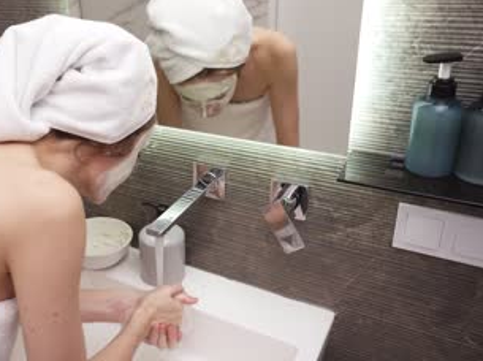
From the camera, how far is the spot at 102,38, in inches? Approx. 33.7 in
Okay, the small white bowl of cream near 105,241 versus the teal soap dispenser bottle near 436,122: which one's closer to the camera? The teal soap dispenser bottle
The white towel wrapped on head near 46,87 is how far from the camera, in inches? Approx. 33.2 in
